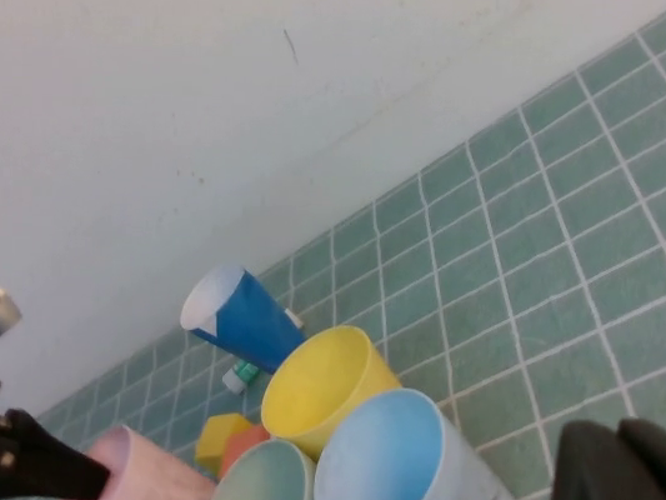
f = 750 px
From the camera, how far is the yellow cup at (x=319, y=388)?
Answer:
Roughly 470 millimeters.
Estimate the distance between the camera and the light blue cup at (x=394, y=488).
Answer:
Roughly 398 millimeters.
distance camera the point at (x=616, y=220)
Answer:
Roughly 477 millimeters.
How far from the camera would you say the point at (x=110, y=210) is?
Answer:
Roughly 703 millimeters.
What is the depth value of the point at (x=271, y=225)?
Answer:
Roughly 710 millimeters.
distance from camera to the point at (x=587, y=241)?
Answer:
Roughly 482 millimeters.
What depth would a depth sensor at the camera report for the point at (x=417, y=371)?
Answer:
Roughly 508 millimeters.
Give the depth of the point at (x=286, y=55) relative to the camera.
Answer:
Roughly 599 millimeters.
